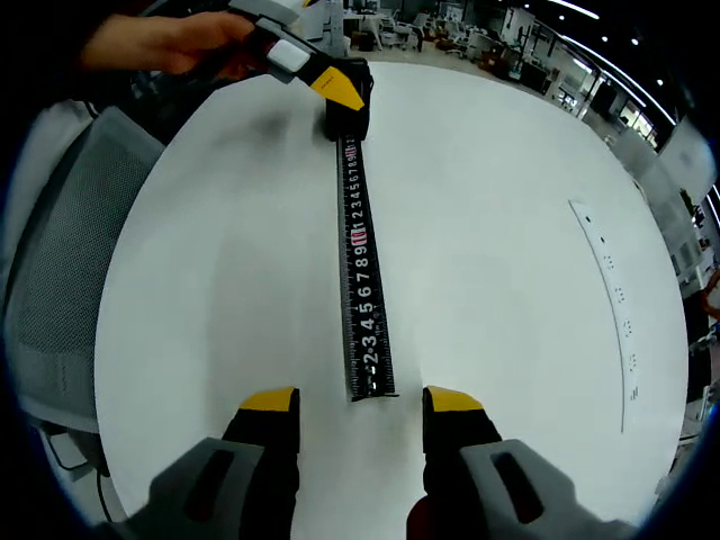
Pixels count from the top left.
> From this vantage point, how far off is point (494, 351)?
Point (494, 351) sits about 0.142 metres away.
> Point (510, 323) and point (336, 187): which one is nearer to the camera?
Point (510, 323) is the nearer one.
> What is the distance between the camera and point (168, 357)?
0.130 metres or so.
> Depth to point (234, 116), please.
About 0.262 metres.
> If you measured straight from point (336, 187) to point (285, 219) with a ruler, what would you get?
About 0.053 metres apart.
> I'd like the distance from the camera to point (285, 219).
The camera is 0.179 metres from point (285, 219).
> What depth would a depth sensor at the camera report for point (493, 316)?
It's roughly 0.152 metres from the lens.
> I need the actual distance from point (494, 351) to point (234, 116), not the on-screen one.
Straight line: 0.431 metres.
